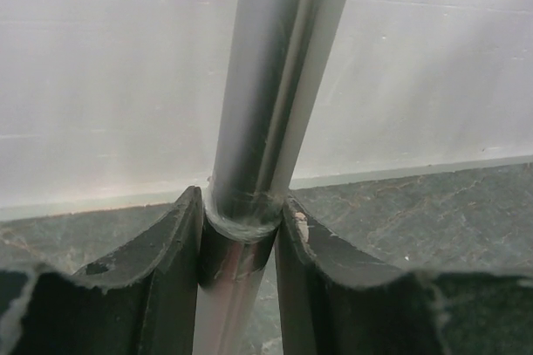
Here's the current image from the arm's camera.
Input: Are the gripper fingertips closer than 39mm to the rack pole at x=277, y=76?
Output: no
